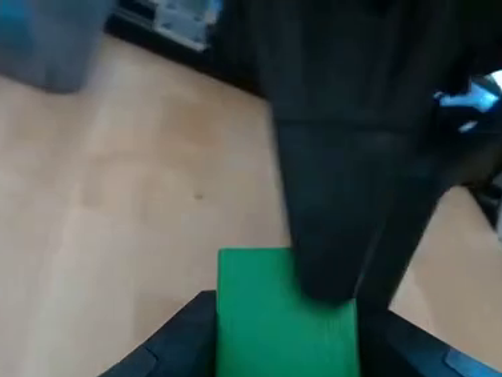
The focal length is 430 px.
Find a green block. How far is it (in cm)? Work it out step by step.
Location: (286, 349)
Opposite edges: (217, 340), (357, 340)
Apparent span = 357 - 217 = 140 px
True span ≈ 2.8 cm
Distance = focal length × true span / apparent span = 430 × 2.8 / 140 = 8.6 cm
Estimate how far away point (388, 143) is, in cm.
8.2
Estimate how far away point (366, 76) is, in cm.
8.4
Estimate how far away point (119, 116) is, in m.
0.33
